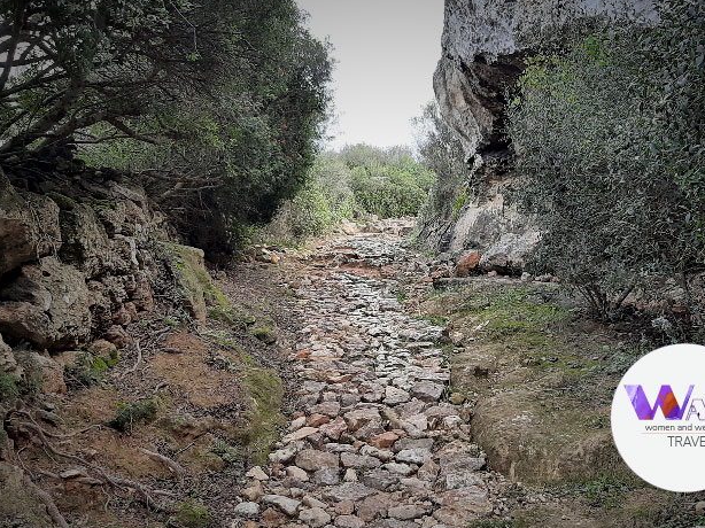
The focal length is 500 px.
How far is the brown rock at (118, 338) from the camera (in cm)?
566.8
